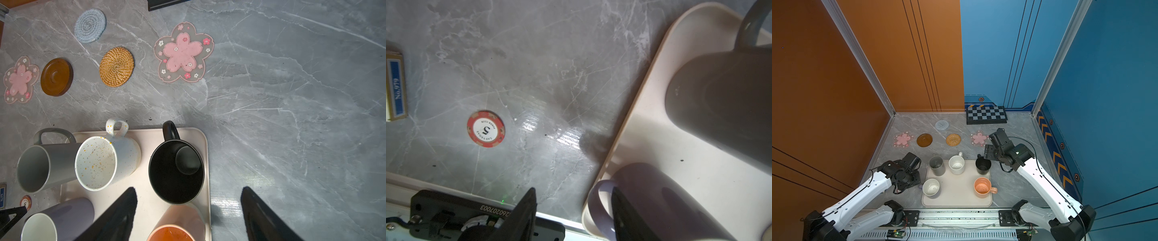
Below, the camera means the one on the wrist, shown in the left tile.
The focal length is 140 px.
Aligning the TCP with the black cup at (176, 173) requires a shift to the left.
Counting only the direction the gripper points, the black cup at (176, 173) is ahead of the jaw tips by 0.142 m.
